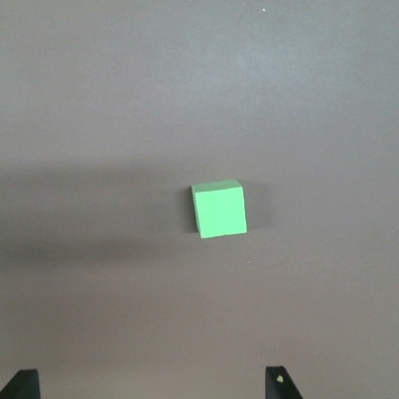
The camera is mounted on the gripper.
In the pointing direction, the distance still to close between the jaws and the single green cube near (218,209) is 32 cm.
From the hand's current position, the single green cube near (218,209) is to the right.
